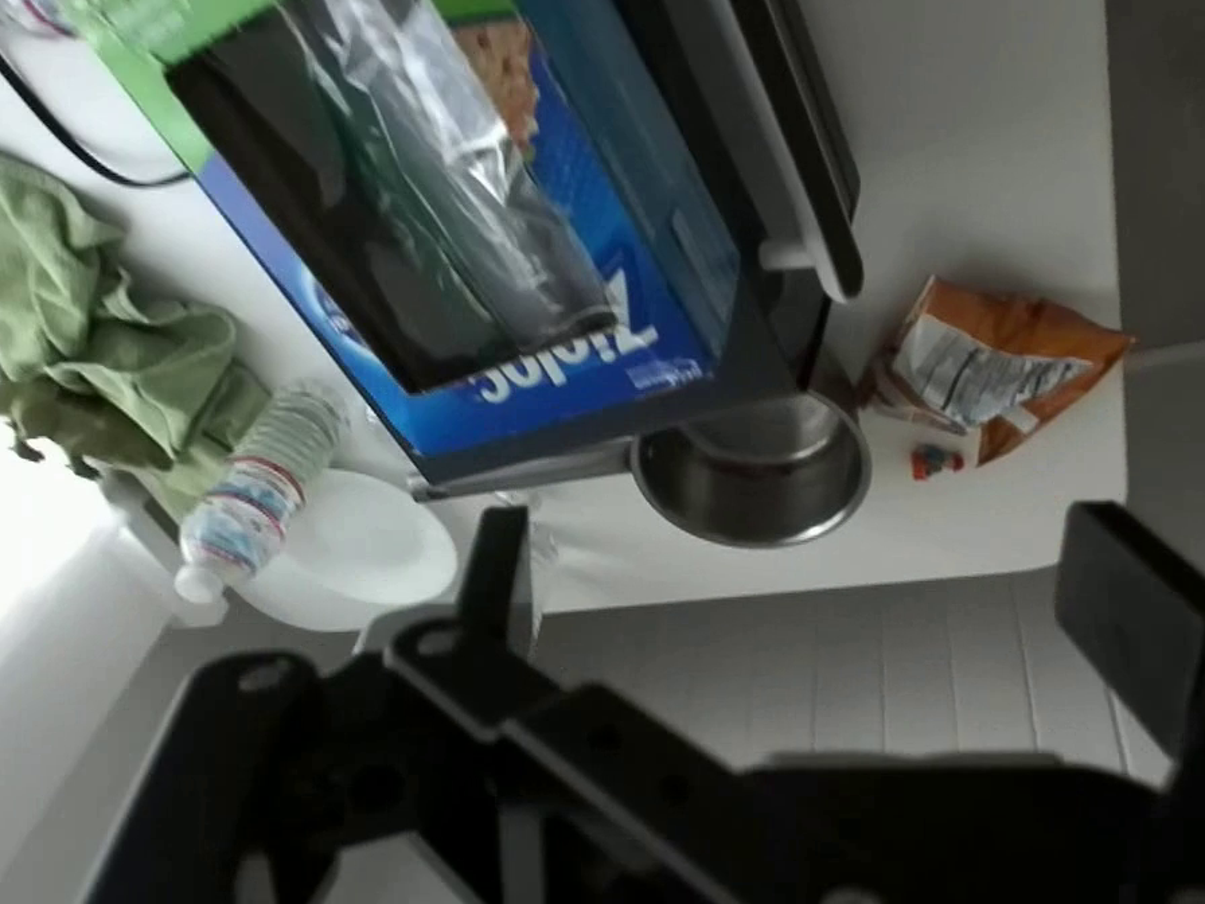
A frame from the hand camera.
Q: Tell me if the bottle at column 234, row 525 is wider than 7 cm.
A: No.
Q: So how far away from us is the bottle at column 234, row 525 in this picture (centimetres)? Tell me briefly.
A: Looks like 65.3 cm.
